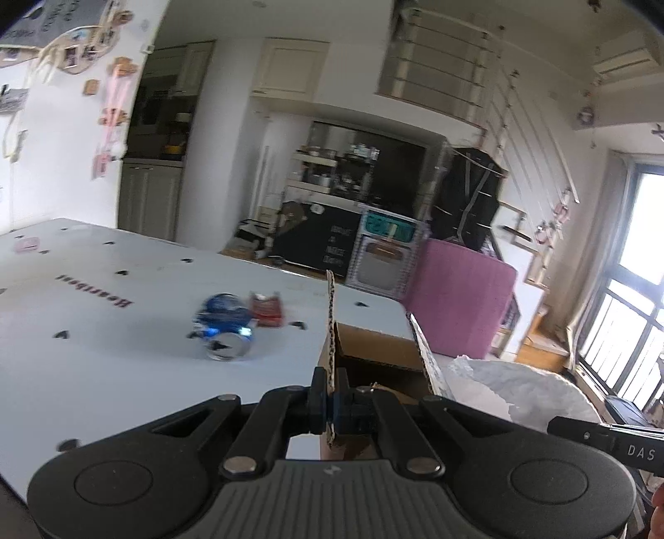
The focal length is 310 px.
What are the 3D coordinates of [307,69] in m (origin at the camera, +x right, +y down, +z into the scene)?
(-0.178, -1.643, 1.717)

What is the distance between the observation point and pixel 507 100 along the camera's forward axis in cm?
162.6

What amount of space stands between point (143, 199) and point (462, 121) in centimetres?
262.8

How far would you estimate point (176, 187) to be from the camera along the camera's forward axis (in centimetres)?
219.1

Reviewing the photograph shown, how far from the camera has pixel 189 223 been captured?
2263mm

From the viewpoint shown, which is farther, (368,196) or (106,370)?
(368,196)

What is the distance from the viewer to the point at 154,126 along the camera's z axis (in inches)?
95.34

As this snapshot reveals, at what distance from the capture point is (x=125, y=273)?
21.41 inches

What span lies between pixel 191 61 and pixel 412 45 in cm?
175.1

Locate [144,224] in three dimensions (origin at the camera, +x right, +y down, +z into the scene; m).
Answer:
(-1.671, -0.702, 2.330)

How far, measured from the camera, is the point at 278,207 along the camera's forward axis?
8.626 feet

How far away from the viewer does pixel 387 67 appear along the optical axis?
66.20 inches

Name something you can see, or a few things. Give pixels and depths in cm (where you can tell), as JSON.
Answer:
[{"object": "white paper towel", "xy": [511, 386]}, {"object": "red wrapper", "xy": [268, 311], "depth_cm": 50.7}, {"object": "pale table", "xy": [104, 357], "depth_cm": 32.1}, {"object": "crushed blue can", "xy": [224, 328], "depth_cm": 37.0}, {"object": "open cardboard box", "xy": [376, 353]}]

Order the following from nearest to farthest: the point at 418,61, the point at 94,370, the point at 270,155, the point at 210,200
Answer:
the point at 94,370 < the point at 418,61 < the point at 210,200 < the point at 270,155

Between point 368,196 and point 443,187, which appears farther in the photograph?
point 368,196

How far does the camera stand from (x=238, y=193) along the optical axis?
2.315 m

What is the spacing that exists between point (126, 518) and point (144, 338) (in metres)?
0.416

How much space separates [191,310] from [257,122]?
7.414 feet
